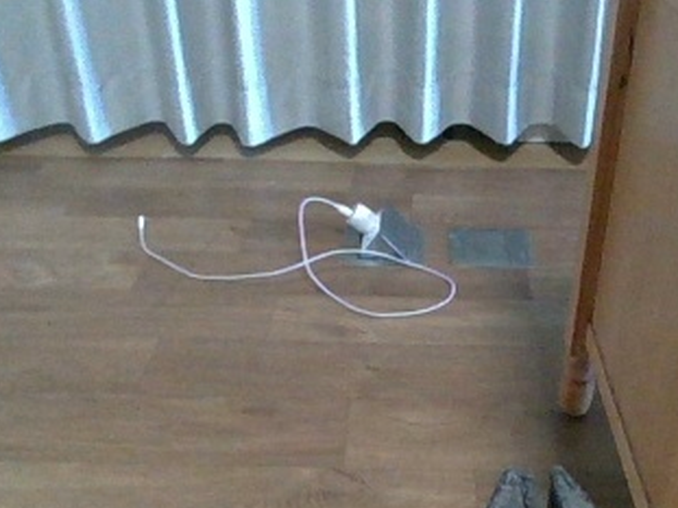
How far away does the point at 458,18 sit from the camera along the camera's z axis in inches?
57.09

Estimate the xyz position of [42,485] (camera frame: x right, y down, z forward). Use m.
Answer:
(-0.290, 0.229, 0.876)

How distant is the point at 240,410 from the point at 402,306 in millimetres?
280

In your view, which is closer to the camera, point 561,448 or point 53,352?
point 561,448

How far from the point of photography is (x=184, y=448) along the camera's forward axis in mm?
914

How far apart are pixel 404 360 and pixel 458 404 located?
0.330ft

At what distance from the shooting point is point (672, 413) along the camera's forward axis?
1.813ft

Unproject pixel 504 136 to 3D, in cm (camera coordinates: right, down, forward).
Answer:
(29.1, -20.5, 151.9)

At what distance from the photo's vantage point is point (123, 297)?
1.168m

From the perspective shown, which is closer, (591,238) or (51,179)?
(591,238)

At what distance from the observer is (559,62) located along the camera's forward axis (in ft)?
4.836

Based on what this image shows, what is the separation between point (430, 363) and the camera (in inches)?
40.46

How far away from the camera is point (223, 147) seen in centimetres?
159.1

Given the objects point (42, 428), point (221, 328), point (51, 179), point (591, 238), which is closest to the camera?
point (591, 238)

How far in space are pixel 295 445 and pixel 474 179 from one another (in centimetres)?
72.4

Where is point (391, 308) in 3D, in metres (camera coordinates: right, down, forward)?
(0.070, 0.072, 1.135)

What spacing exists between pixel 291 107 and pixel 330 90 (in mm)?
76

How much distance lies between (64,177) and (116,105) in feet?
0.524

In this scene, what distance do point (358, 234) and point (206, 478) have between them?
511 mm

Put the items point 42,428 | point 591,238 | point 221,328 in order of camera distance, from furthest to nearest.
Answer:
point 221,328, point 42,428, point 591,238

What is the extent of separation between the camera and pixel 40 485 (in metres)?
0.876

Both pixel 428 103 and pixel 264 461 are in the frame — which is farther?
pixel 428 103

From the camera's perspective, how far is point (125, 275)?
1219 mm
